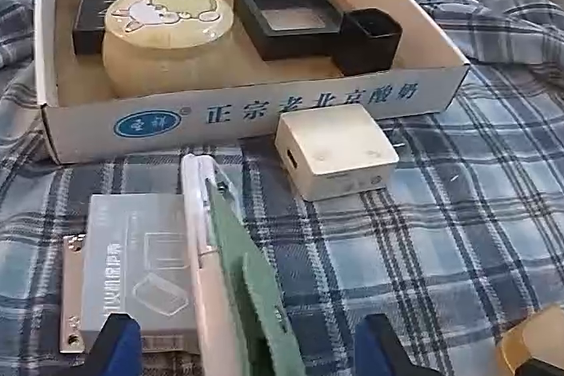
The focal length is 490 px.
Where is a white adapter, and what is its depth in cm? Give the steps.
Position in the image: (337, 154)
Edges: (280, 160), (388, 140)
Span in pixels = sqrt((388 - 280)^2 + (160 - 140)^2) = 110 px
Physical span ≈ 5.5 cm
Distance = focal length * physical span / span in pixels = 490 * 5.5 / 110 = 24.5 cm
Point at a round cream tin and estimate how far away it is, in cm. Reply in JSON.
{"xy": [165, 42], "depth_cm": 22.8}
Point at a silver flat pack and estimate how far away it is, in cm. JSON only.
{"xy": [129, 282], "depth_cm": 17.4}
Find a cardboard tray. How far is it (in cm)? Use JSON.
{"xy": [249, 122], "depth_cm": 24.3}
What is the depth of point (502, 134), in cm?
29.3
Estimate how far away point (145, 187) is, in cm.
22.5
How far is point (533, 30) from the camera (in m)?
0.321
